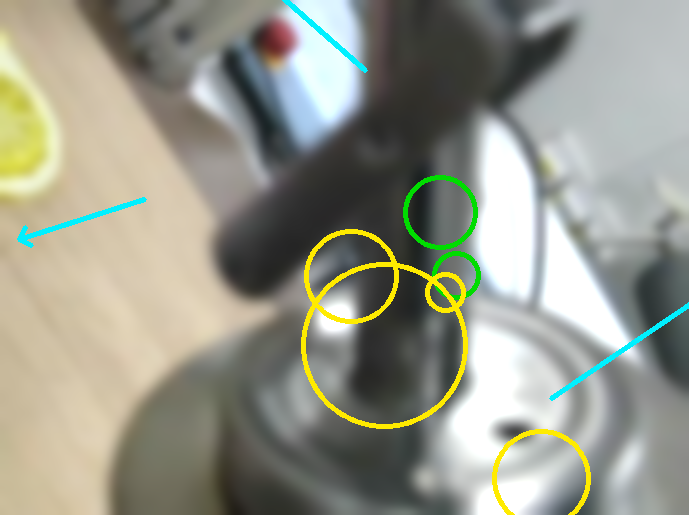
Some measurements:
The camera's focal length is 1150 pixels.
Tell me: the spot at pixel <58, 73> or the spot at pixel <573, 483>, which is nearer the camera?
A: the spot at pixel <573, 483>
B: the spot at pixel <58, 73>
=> A
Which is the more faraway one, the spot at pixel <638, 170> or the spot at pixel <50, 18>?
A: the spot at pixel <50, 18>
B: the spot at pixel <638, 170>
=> B
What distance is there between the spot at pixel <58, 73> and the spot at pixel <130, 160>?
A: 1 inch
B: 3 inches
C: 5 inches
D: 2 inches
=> D
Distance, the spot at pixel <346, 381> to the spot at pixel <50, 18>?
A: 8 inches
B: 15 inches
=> B
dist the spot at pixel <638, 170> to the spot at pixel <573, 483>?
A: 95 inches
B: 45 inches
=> A
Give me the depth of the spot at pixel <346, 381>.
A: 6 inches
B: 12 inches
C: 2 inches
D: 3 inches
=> A
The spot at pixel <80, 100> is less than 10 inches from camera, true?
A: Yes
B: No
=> B
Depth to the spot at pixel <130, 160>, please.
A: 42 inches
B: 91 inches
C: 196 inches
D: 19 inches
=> D
